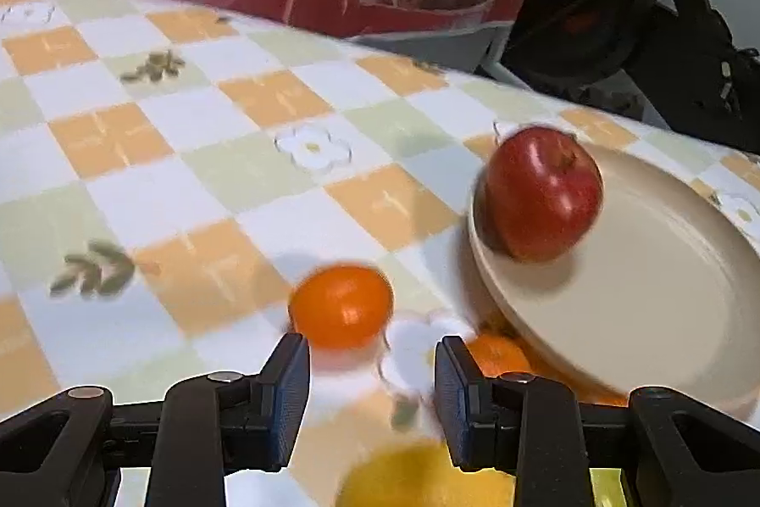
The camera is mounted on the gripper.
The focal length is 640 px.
In the comparison between the exercise bike and the small smooth orange fruit seen at [341, 306], the closer to the camera is the small smooth orange fruit.
In reality, the small smooth orange fruit seen at [341, 306] is 4 cm wide.
Measured point to point, the exercise bike seen at [590, 19] and the red apple seen at [543, 187] are 116 cm apart.
In camera coordinates, the beige plate has a depth of 33 cm.
The 3D distance between the beige plate seen at [661, 298] and the small smooth orange fruit seen at [341, 306] comes to 19 cm.
